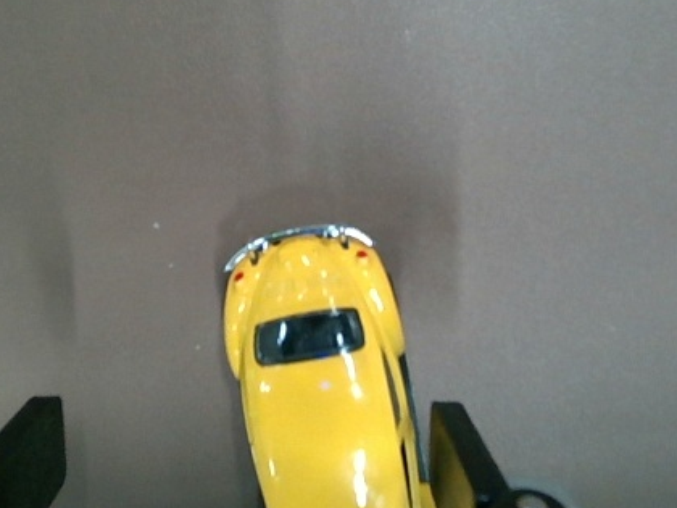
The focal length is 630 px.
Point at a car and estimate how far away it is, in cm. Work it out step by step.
Position in the image: (313, 331)
Edge pixels: (246, 419), (409, 388)
Apparent span = √((409 - 246)² + (419 - 388)²) = 166 px
Real span ≈ 4.2 cm
Depth = focal length · real span / apparent span = 630 · 4.2 / 166 = 15.9 cm
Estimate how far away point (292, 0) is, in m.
0.172
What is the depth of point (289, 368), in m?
0.149
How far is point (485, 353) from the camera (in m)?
0.176
